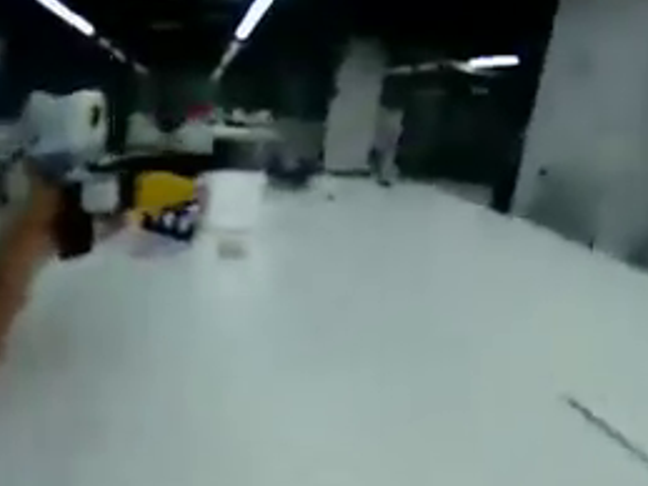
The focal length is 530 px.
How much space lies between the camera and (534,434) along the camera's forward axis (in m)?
0.376

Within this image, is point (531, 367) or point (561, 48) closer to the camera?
point (531, 367)

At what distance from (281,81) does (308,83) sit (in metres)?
0.313

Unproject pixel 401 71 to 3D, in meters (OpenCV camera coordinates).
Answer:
(0.754, -1.938, 5.733)

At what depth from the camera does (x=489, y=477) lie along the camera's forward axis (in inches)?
12.65

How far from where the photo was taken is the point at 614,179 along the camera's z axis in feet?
8.605

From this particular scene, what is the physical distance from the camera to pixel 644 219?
2.640 m

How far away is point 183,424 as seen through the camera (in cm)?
37.2

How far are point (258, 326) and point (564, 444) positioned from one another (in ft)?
1.081

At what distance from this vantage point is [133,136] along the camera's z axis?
4.928 m

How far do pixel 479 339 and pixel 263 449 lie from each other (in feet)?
1.019

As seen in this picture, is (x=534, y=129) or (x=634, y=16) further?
(x=534, y=129)

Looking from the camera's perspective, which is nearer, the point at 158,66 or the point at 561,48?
the point at 561,48

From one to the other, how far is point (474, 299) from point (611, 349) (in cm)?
20.8

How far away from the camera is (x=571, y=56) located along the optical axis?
10.127ft

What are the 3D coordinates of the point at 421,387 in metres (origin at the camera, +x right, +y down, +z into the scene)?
(0.084, 0.127, 0.449)

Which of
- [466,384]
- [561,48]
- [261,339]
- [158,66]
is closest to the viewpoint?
[466,384]

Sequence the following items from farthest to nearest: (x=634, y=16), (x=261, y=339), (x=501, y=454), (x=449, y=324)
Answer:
(x=634, y=16) > (x=449, y=324) > (x=261, y=339) > (x=501, y=454)

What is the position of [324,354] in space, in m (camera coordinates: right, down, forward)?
(-0.002, 0.105, 0.501)

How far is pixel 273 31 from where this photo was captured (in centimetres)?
555.5

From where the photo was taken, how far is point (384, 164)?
594.8 cm

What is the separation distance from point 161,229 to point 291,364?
0.507m

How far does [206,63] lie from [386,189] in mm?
4551
